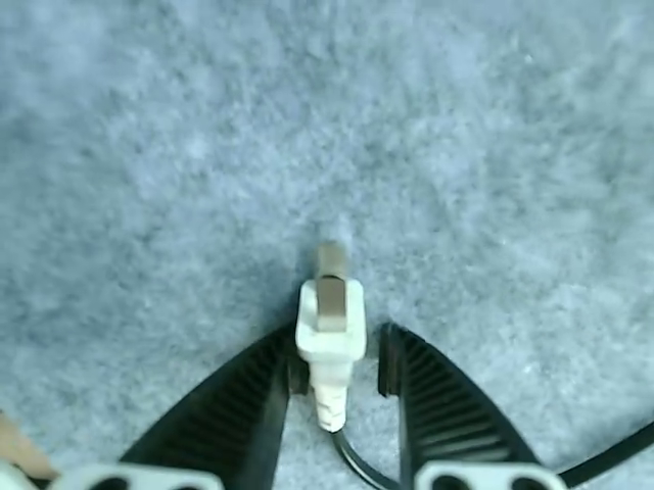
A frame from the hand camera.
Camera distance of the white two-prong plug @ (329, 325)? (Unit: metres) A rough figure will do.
0.11 m

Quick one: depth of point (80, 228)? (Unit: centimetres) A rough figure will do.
12 cm

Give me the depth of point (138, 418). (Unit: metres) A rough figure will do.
0.14 m

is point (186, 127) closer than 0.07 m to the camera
nope

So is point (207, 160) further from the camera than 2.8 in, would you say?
yep

